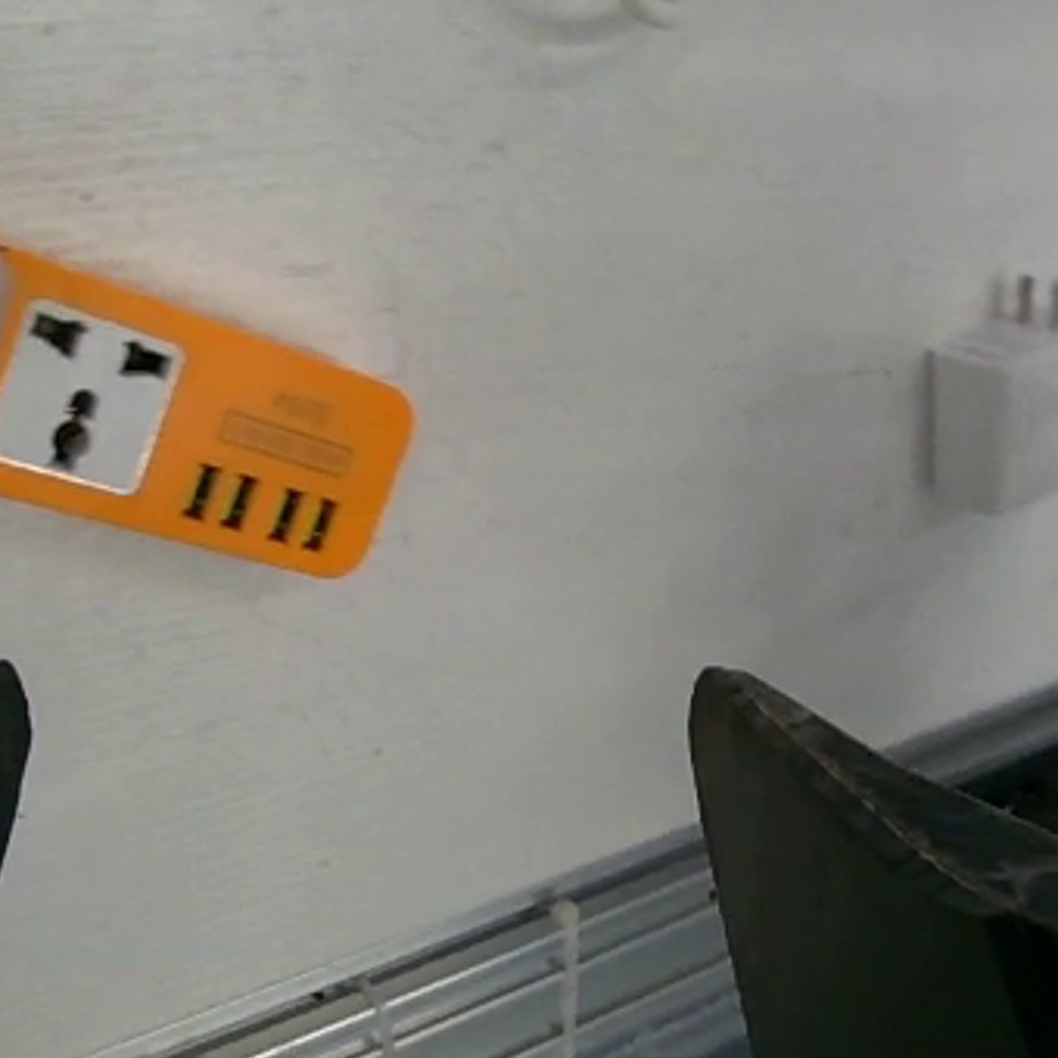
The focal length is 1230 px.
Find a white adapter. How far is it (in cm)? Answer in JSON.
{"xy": [1019, 381], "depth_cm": 39.6}
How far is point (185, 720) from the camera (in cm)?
32.4
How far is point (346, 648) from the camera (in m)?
0.34
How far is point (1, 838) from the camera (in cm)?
14.6
